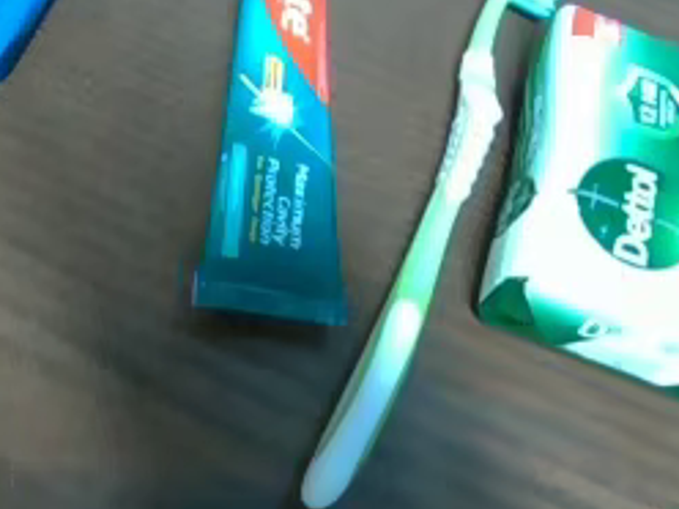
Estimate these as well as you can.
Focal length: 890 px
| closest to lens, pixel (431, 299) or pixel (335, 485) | pixel (335, 485) |
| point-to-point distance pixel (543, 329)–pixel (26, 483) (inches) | 4.6 |
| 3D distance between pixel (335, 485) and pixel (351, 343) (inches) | 1.4 |
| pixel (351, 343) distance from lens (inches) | 8.0 |
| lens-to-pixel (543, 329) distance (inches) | 8.2 |
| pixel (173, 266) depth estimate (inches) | 7.8 |
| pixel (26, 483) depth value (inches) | 6.5 |
